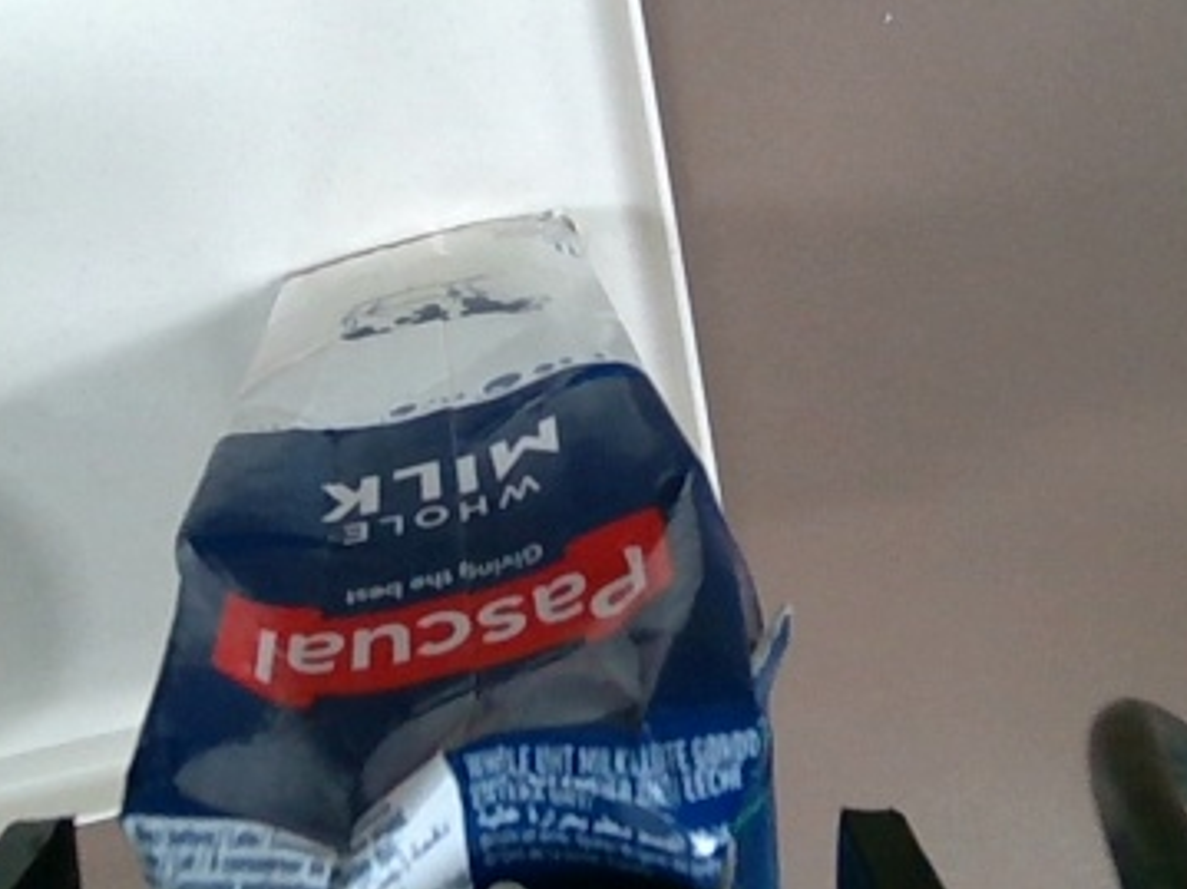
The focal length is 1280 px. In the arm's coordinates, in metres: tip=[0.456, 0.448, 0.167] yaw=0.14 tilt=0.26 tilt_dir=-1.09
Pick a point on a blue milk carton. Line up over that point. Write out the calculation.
Blue milk carton: pixel (451, 626)
Where the gripper would land: (459, 834)
Error right in the picture ≈ 0.000 m
Error up in the picture ≈ 0.033 m
Picture right, in the arm's axes = (cos(yaw), sin(yaw)) = (cos(0.14), sin(0.14)) = (0.990, 0.140)
Picture up, in the arm's axes = (-sin(yaw), cos(yaw)) = (-0.140, 0.990)
Move = error right × picture right + error up × picture up = 0.000 × (0.990, 0.140) + 0.033 × (-0.140, 0.990) = (-0.005, 0.033) m
Goal = tip + move = (0.456, 0.448) + (-0.005, 0.033) = (0.451, 0.481) m
Distance to move = √((-0.005)² + 0.033²) = 0.033 m
Lined up already (within 0.02 m)? 0.033 ≥ 0.02, so no
